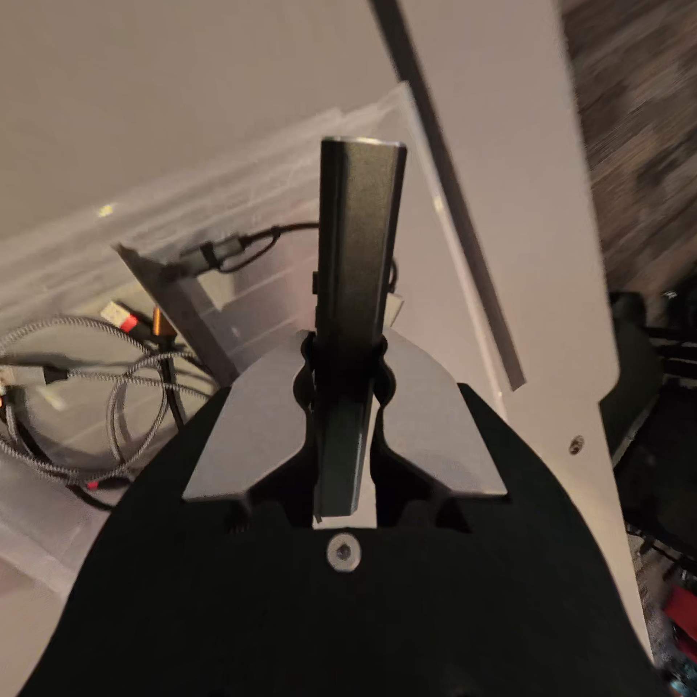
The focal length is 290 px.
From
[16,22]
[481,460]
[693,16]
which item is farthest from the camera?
[693,16]

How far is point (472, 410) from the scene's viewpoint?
0.278 feet

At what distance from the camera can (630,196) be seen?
1.40 metres

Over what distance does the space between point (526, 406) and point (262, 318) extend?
338 millimetres

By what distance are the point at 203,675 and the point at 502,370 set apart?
361mm

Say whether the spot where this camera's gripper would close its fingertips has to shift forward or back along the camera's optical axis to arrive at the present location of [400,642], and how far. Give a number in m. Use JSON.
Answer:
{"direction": "back", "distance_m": 0.104}

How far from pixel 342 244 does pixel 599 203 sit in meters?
1.81

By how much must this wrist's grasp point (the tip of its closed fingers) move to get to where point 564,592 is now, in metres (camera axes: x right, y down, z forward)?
(0.037, 0.047, -0.097)

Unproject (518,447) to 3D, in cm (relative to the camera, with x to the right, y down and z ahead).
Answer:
(4.3, 2.5, 7.4)

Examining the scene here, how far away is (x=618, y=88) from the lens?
1.24m

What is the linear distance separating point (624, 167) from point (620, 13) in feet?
1.85

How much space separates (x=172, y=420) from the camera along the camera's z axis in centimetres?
22.1

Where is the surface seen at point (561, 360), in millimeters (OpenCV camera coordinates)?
(271, 15, 372)

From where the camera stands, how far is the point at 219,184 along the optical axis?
0.20m

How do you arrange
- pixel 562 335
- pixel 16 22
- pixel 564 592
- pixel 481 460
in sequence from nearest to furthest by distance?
pixel 564 592 < pixel 481 460 < pixel 16 22 < pixel 562 335

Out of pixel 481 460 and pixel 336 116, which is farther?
pixel 336 116

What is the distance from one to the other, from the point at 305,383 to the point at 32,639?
0.33 m

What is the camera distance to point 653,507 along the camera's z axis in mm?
882

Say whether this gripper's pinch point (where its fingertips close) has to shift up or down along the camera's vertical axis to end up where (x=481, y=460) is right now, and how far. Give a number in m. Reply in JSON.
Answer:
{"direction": "down", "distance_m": 0.034}

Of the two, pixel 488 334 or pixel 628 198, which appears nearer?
pixel 488 334

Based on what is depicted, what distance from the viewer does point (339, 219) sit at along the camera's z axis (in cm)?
8.6

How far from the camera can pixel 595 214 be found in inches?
52.74

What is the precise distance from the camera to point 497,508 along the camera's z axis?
0.06 m

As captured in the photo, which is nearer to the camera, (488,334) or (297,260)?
(297,260)

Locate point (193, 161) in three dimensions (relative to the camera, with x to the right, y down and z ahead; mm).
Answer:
(-101, -122, 191)

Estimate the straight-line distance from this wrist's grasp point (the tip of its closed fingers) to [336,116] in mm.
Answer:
180

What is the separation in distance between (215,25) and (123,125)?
0.08 metres
